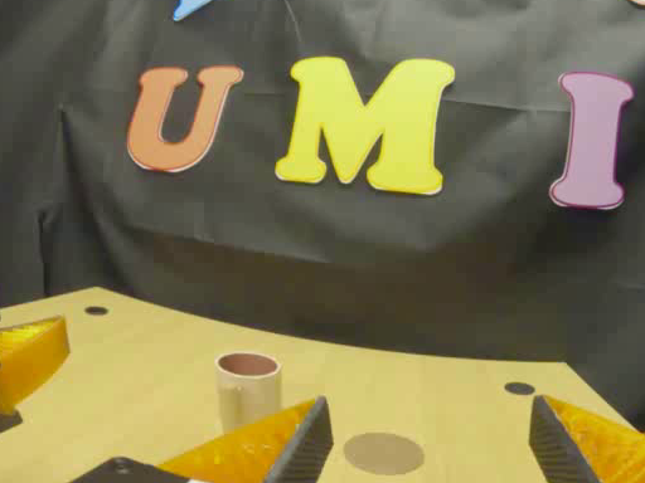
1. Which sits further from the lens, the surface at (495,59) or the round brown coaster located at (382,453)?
the surface at (495,59)
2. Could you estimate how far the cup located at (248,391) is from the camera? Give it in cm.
41.7 centimetres
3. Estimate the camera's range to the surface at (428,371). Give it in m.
0.669 metres
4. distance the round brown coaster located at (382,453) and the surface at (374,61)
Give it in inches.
32.4 inches
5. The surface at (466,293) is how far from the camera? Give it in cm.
74.2 centimetres
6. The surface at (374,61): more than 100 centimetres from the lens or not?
no
